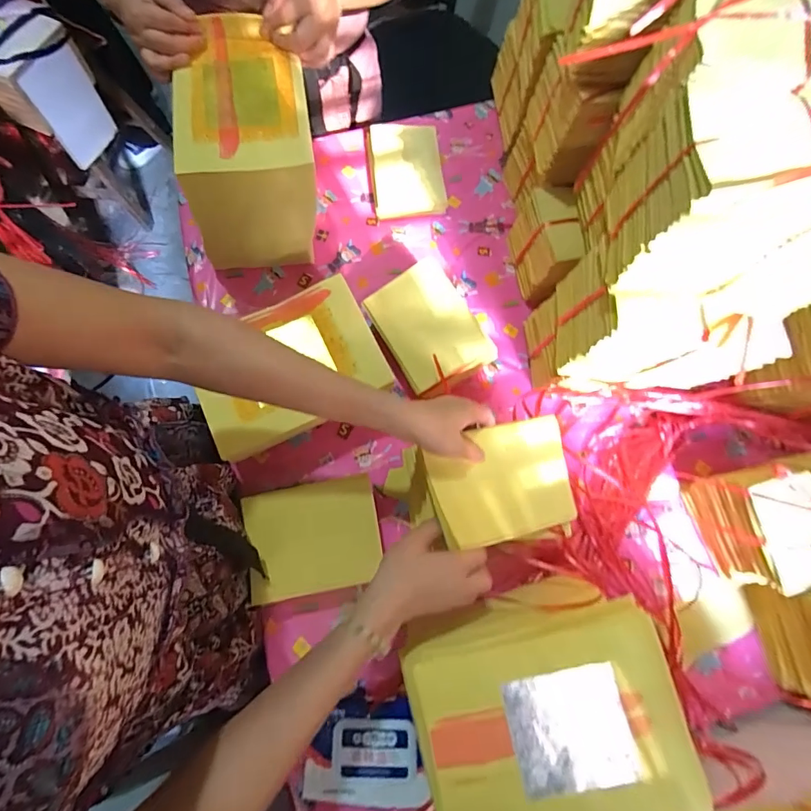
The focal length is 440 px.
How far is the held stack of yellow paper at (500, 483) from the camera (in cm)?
49.2
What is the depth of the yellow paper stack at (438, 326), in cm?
62.0
